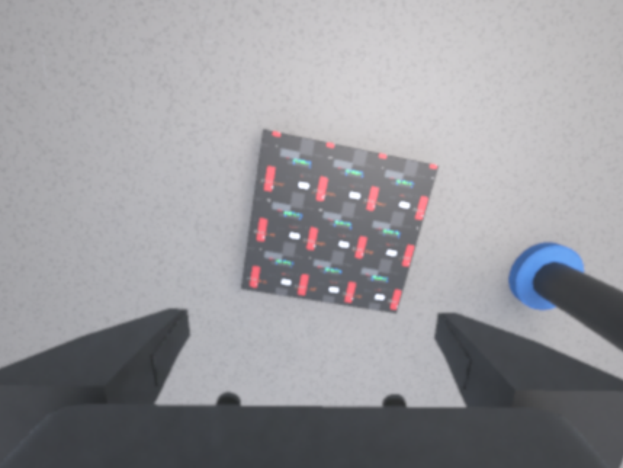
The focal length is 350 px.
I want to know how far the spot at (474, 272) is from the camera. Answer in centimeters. 44.9 cm
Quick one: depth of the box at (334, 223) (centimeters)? 40.1 cm
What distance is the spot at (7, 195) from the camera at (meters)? 0.413 m
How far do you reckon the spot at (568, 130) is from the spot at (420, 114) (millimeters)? 181 mm
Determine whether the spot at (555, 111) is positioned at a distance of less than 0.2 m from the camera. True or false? false
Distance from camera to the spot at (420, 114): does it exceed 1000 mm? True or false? false
